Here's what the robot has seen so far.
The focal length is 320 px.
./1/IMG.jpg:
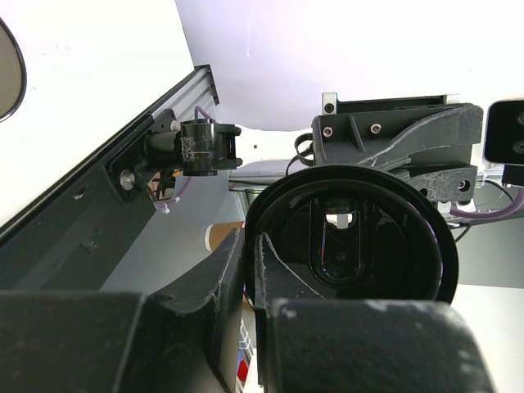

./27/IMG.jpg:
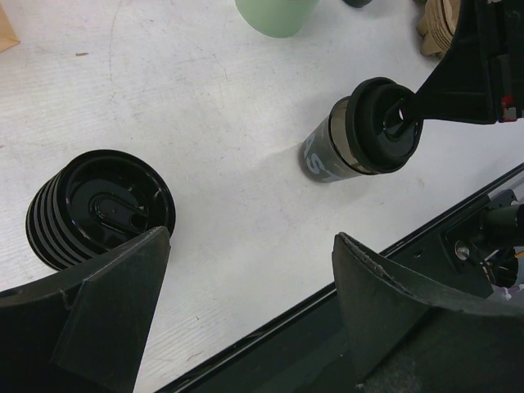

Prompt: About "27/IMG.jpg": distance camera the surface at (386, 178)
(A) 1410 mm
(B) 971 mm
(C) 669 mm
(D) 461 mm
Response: (D)

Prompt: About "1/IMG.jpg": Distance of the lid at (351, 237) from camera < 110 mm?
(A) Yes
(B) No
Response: (B)

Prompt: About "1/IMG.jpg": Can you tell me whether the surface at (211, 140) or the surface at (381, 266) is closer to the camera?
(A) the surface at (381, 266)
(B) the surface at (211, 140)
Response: (A)

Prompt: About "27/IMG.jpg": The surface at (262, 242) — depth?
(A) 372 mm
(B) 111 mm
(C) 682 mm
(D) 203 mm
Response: (A)

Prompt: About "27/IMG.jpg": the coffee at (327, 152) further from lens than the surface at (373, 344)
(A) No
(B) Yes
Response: (B)

